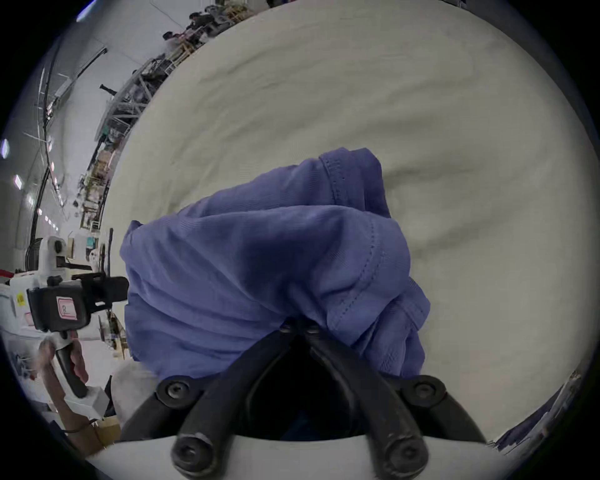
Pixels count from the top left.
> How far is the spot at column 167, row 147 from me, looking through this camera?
about 209 millimetres
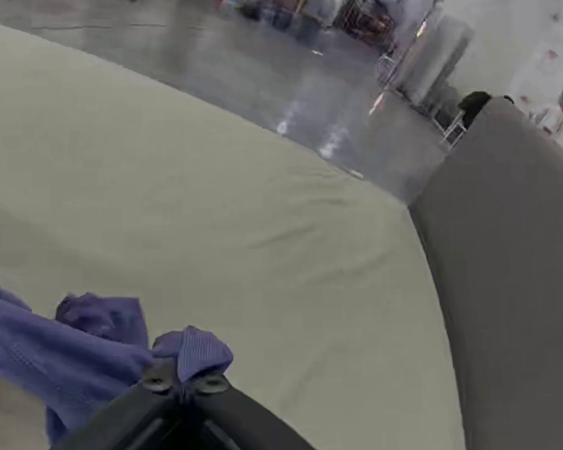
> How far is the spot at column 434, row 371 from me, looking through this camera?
about 731 millimetres
